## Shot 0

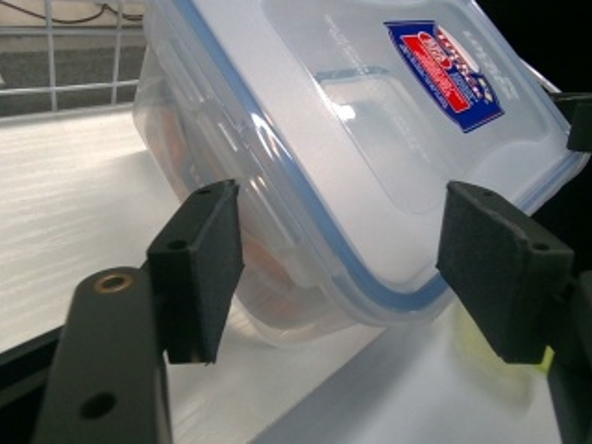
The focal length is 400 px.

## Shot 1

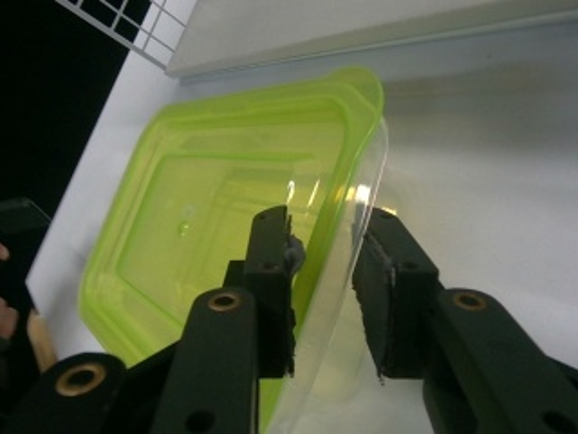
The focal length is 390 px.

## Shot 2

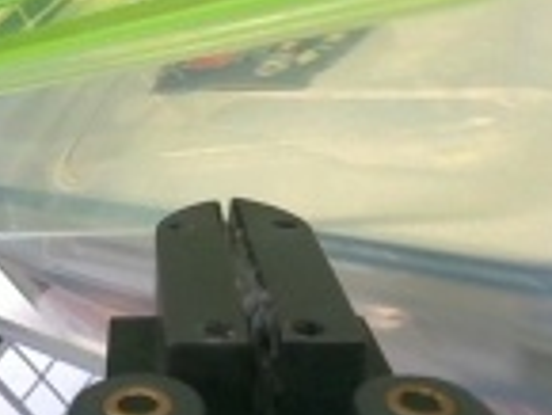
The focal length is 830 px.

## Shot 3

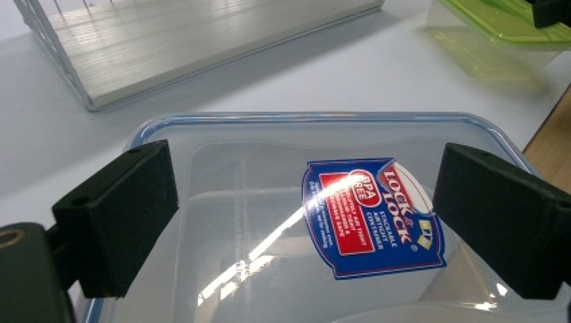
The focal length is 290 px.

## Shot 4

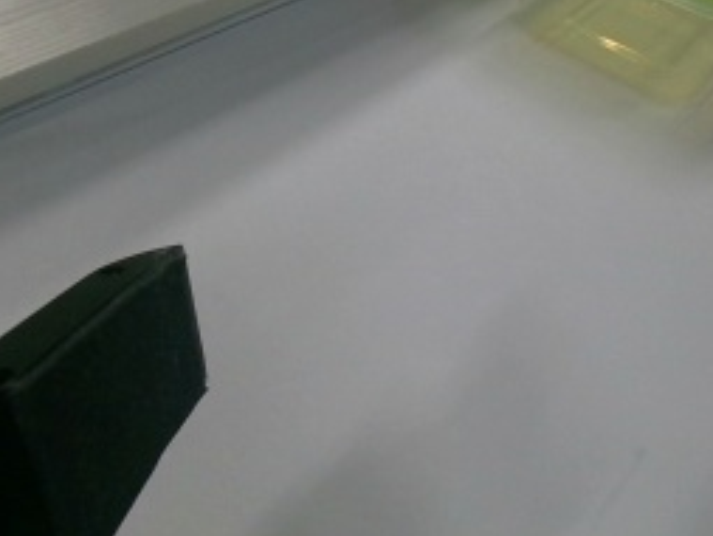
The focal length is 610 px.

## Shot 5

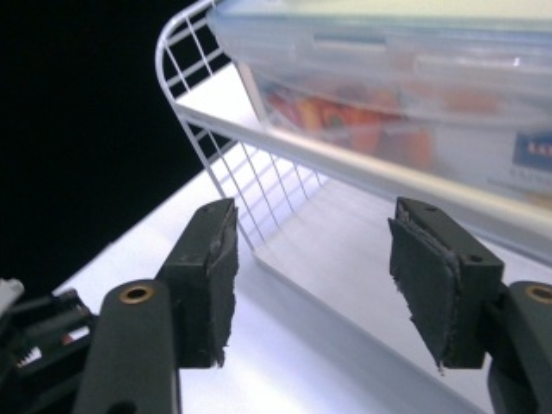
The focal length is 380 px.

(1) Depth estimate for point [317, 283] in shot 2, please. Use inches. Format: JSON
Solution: {"estimate_in": 3.6}
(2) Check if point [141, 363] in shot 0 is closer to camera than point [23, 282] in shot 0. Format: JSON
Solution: {"estimate": true}
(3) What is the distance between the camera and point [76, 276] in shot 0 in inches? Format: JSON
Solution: {"estimate_in": 13.1}
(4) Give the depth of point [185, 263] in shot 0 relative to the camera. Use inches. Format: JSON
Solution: {"estimate_in": 3.0}
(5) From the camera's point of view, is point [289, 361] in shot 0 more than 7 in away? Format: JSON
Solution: {"estimate": true}
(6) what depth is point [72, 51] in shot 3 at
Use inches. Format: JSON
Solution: {"estimate_in": 10.2}
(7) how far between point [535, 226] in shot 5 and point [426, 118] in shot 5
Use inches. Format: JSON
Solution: {"estimate_in": 2.0}
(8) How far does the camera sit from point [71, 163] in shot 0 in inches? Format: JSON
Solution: {"estimate_in": 15.6}
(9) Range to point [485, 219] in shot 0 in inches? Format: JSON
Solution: {"estimate_in": 3.6}
